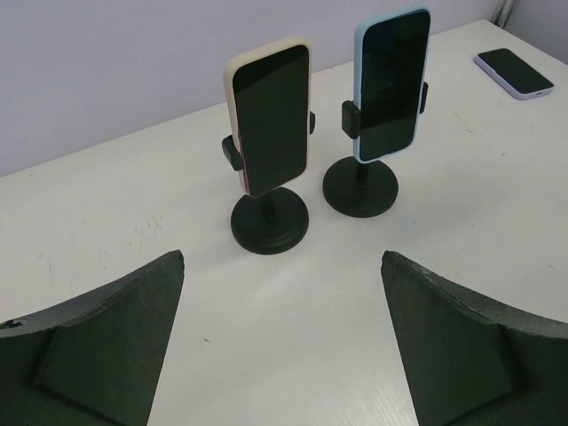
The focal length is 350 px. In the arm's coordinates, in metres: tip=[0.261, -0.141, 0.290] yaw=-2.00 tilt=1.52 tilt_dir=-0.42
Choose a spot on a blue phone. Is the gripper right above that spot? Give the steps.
Blue phone: at (391, 42)
Going straight down, the gripper lands at: (306, 388)
Gap right in the picture ≈ 0.093 m
Gap up in the picture ≈ 0.236 m
Picture right, in the arm's axes = (cos(yaw), sin(yaw)) = (cos(-2.00), sin(-2.00)) = (-0.416, -0.909)
Picture up, in the arm's axes = (-sin(yaw), cos(yaw)) = (0.909, -0.416)
Move = gap right × picture right + gap up × picture up = 0.093 × (-0.416, -0.909) + 0.236 × (0.909, -0.416) = (0.176, -0.183) m
Target = tip + move = (0.261, -0.141) + (0.176, -0.183) = (0.437, -0.324) m
Length of the move = √(0.176² + (-0.183)²) = 0.254 m
Lined up (within 0.02 m)? 0.254 ≥ 0.02, so no
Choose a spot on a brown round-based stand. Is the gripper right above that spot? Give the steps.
Brown round-based stand: at (359, 190)
Going straight down, the gripper lands at: (306, 388)
Gap right in the picture ≈ 0.087 m
Gap up in the picture ≈ 0.260 m
Picture right, in the arm's axes = (cos(yaw), sin(yaw)) = (cos(-2.00), sin(-2.00)) = (-0.416, -0.909)
Picture up, in the arm's axes = (-sin(yaw), cos(yaw)) = (0.909, -0.416)
Move = gap right × picture right + gap up × picture up = 0.087 × (-0.416, -0.909) + 0.260 × (0.909, -0.416) = (0.200, -0.187) m
Target = tip + move = (0.261, -0.141) + (0.200, -0.187) = (0.461, -0.328) m
Length of the move = √(0.200² + (-0.187)²) = 0.274 m
Lined up (within 0.02 m)? 0.274 ≥ 0.02, so no
